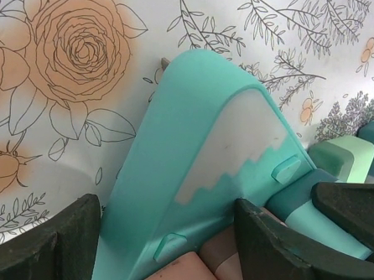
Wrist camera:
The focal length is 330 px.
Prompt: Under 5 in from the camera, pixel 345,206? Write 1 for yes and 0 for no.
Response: 0

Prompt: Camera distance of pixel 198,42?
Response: From where the picture was taken, pixel 198,42 is about 15.2 cm away.

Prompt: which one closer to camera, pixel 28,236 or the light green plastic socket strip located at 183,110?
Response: In the depth comparison of pixel 28,236 and the light green plastic socket strip located at 183,110, the closer one is pixel 28,236.

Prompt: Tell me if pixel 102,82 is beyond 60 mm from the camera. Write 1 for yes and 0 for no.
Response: 1

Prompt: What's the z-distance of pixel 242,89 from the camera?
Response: The range from the camera to pixel 242,89 is 10.9 cm.

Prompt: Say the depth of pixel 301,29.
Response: From the viewpoint of this photo, pixel 301,29 is 18.9 cm away.

